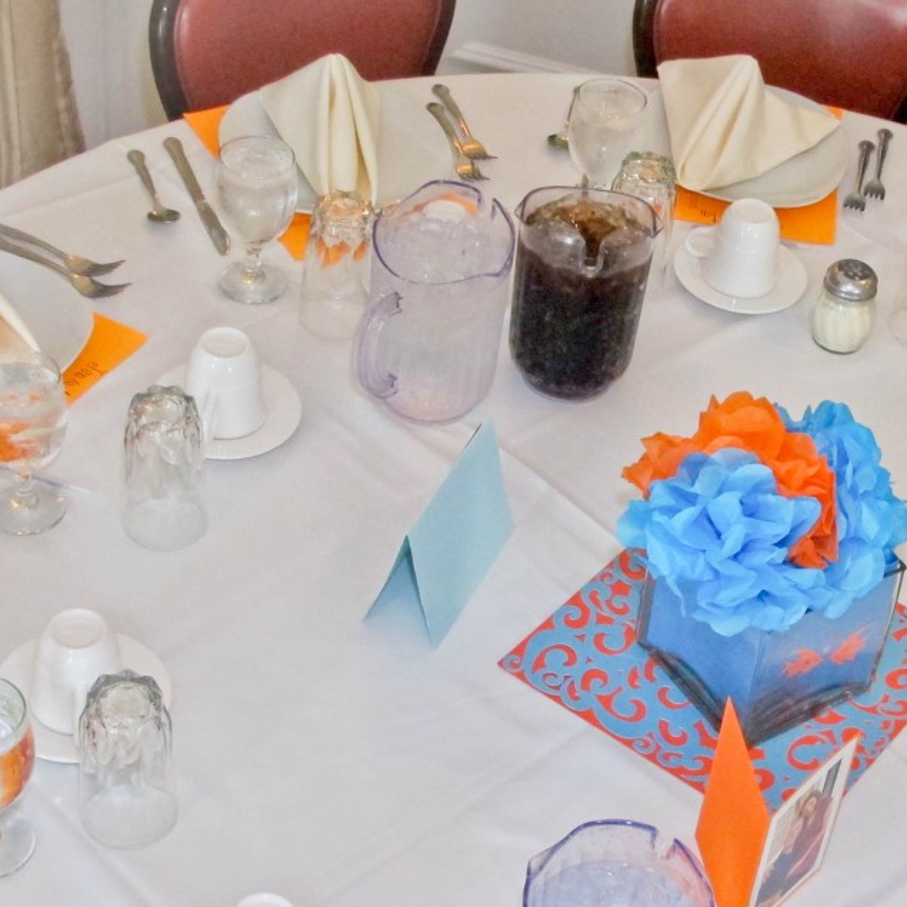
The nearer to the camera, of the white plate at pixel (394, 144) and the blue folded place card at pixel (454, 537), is the blue folded place card.
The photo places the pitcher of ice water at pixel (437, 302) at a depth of 2.1 meters.
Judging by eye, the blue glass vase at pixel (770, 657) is 2.0 meters from the camera.
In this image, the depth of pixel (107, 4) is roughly 3.2 meters.
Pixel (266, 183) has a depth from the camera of 2.2 meters.
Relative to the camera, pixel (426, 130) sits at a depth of 2.5 meters.
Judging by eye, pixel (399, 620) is 2.0 meters from the camera.
